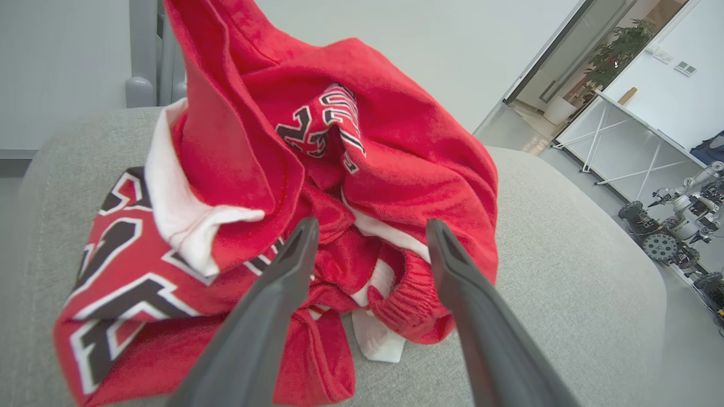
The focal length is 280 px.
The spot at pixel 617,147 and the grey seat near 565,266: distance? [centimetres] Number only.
347.0
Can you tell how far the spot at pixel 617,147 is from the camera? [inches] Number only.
110.0
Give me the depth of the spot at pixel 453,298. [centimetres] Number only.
8.0
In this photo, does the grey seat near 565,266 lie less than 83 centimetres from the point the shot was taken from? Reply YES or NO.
YES
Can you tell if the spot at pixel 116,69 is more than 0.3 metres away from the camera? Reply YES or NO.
YES
